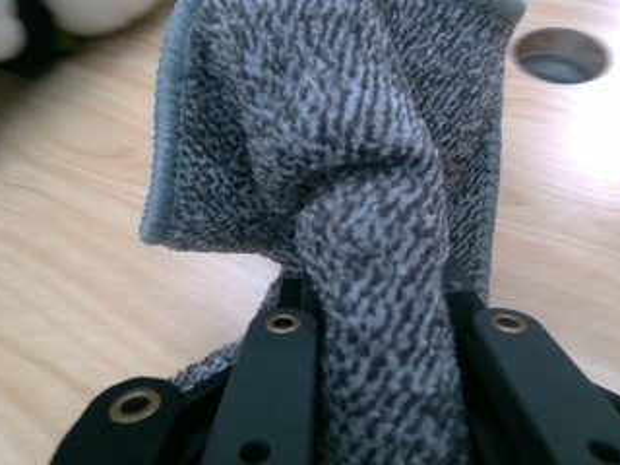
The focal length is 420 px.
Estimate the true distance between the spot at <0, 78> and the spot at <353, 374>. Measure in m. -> 0.325
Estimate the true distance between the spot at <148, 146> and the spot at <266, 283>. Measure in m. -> 0.110
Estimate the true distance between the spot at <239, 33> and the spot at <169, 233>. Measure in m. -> 0.041
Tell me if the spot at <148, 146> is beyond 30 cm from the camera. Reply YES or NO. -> NO
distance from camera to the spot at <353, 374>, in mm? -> 65
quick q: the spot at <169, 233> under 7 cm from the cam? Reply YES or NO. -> NO
